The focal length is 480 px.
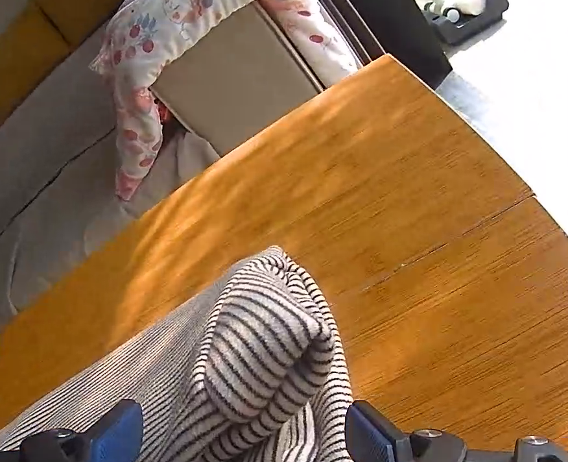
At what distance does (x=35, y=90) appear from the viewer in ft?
4.671

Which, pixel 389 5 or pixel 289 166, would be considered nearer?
pixel 289 166

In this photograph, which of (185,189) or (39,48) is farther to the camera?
(39,48)

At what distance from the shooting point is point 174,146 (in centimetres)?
86.7

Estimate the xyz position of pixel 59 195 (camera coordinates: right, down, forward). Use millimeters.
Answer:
(-593, -107, 1191)

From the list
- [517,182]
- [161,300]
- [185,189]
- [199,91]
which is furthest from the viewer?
[199,91]

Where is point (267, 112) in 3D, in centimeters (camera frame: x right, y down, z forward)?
(-2.7, -21.3, 85.3)

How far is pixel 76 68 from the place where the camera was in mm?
1390

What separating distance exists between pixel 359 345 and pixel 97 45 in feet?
4.762

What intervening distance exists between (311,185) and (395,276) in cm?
12.4

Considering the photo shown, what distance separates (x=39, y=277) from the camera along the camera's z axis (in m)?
0.992

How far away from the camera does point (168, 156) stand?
872 mm

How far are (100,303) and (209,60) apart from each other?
0.503 m

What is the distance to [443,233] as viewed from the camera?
237 mm

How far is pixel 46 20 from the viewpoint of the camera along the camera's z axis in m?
1.381

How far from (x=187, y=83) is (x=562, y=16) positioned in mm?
1320

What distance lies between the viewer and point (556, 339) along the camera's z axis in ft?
0.532

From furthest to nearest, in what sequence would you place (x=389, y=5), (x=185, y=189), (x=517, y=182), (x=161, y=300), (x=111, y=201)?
(x=389, y=5) > (x=111, y=201) > (x=185, y=189) > (x=161, y=300) > (x=517, y=182)

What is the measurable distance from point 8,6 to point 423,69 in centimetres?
140.0

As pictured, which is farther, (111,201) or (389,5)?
(389,5)

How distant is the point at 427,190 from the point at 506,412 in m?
0.142

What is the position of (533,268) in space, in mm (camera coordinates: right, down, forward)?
(108, 13, 190)

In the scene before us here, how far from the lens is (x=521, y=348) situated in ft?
0.553
